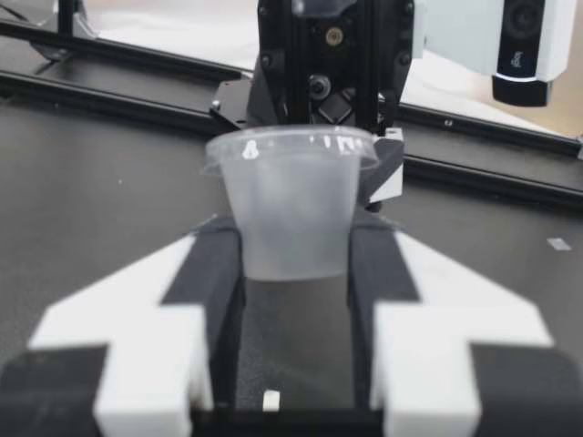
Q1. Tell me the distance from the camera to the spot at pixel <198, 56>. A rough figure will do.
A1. 84 centimeters

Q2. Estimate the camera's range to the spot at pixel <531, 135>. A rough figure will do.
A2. 76 centimeters

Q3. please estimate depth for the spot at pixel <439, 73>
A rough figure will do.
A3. 89 centimeters

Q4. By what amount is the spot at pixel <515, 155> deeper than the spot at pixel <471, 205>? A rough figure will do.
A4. 13 centimeters

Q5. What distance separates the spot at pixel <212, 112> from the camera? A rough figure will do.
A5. 62 centimeters

